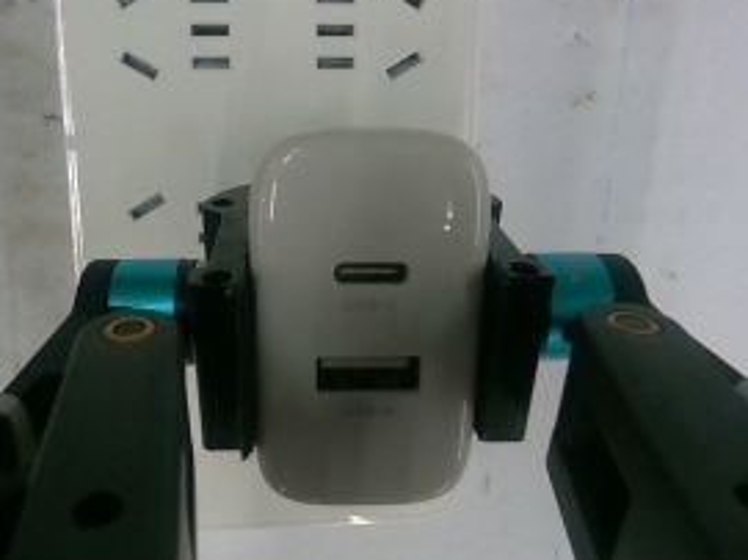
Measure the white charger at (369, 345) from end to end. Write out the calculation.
True size ≈ 4.9 cm
Edge pixels: (369, 131), (369, 503)
Size in the image = 503 − 131 = 372 px
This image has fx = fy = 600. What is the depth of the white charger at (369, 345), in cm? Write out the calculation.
Distance from the camera = focal length × true size / size in the image = 600 × 4.9 / 372 = 7.9 cm
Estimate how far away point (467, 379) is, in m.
0.077
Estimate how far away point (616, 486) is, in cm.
6.1
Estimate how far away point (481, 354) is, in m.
0.077
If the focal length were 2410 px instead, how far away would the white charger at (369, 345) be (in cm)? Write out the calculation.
Distance from the camera = focal length × true size / size in the image = 2410 × 4.9 / 372 = 31.7 cm
